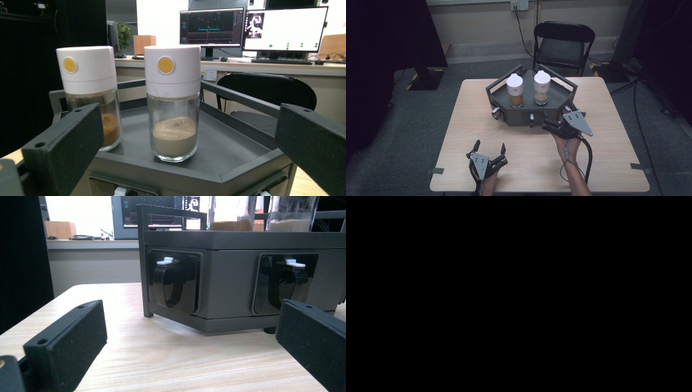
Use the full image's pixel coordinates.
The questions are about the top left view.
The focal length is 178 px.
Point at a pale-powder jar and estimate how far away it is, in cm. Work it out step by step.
Location: (173, 102)
Endpoints: (148, 104), (199, 104)
Apparent size = 199 − 148 = 51 px
Actual size ≈ 6.0 cm
Depth = focal length × actual size / apparent size = 178 × 6.0 / 51 = 20.9 cm
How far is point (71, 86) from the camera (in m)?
0.201
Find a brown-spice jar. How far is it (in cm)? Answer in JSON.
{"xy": [90, 95], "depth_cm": 20.7}
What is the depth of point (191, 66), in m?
0.185
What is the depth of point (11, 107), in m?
1.224
